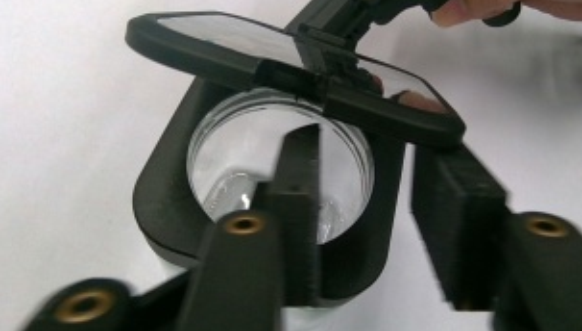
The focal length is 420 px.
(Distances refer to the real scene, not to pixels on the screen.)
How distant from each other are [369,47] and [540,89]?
125mm

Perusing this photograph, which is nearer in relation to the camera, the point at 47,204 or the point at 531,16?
the point at 47,204

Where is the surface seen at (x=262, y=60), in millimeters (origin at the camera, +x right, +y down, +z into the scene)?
(-6, -23, 90)

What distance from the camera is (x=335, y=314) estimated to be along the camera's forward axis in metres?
0.187

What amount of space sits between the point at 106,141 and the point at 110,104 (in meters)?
0.023

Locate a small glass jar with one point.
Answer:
(237, 176)

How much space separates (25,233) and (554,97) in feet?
1.044

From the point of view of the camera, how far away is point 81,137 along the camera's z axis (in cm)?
21.6

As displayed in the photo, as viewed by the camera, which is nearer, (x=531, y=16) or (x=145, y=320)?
(x=145, y=320)

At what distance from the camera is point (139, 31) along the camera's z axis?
4.27 inches

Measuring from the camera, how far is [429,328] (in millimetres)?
188

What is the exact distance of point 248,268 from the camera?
63 millimetres

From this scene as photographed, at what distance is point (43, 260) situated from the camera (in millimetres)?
185

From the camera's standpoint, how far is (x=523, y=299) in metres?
0.061

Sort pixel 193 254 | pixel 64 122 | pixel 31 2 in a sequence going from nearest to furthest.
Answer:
pixel 193 254 → pixel 64 122 → pixel 31 2

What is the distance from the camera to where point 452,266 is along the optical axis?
0.255 feet

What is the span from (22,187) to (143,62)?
90 mm

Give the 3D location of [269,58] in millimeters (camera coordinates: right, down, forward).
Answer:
(-4, -23, 91)
